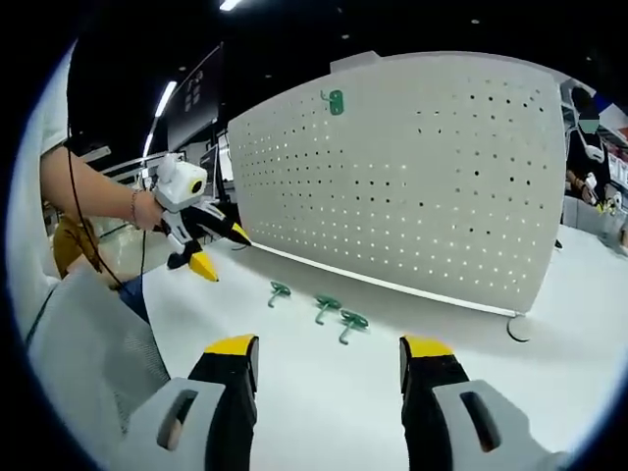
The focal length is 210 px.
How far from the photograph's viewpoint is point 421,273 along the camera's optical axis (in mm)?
303

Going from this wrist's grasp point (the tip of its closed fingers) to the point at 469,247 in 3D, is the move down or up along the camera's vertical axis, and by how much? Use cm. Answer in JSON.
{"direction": "up", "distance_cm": 4.6}

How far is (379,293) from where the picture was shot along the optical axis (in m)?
0.337

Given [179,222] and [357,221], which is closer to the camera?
[179,222]

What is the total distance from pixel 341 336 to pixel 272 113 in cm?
43.3

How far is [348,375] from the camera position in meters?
0.199

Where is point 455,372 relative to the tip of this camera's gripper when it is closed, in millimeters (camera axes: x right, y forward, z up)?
(44, -65, -1)

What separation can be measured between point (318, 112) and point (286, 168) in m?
0.136

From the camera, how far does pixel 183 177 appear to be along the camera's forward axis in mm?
240

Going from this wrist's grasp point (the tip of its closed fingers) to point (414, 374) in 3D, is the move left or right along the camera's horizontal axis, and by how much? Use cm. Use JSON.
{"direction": "right", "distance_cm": 2.7}

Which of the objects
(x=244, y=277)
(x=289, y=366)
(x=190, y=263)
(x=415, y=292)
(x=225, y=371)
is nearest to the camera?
(x=225, y=371)

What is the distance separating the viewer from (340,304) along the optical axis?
0.307 meters

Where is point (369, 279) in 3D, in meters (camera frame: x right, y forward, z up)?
(0.080, 0.371, -0.069)

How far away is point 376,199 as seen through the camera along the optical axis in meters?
0.309

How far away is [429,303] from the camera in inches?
11.58

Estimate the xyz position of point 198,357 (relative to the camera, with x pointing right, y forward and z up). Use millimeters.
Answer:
(-178, 216, -163)

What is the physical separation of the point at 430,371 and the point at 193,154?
19.199ft

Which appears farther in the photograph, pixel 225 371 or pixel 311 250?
pixel 311 250

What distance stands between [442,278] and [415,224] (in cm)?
9.6

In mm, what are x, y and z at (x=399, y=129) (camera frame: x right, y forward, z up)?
(102, 244, 155)

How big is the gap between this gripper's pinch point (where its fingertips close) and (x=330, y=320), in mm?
173

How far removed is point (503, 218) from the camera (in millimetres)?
197

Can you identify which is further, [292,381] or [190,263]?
[190,263]

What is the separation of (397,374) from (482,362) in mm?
114

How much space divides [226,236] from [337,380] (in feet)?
0.952

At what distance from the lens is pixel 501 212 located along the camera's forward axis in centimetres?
19.6

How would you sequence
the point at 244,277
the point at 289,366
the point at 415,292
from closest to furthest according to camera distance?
the point at 289,366 → the point at 415,292 → the point at 244,277
